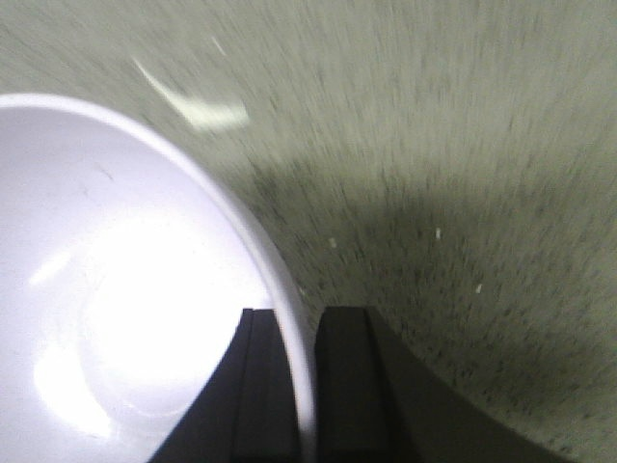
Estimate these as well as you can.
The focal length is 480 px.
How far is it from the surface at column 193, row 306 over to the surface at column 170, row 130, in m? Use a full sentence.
The actual distance between the surface at column 193, row 306 and the surface at column 170, row 130 is close to 0.135 m.
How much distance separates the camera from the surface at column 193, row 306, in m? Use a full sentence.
The camera sees the surface at column 193, row 306 at a depth of 0.156 m.
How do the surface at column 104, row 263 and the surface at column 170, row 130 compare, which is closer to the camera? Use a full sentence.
Comparing the surface at column 104, row 263 and the surface at column 170, row 130, the smaller distance from the camera belongs to the surface at column 104, row 263.
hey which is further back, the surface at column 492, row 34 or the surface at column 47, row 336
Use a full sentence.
Ranking the surface at column 492, row 34 and the surface at column 47, row 336 by depth, the farther comes out as the surface at column 492, row 34.
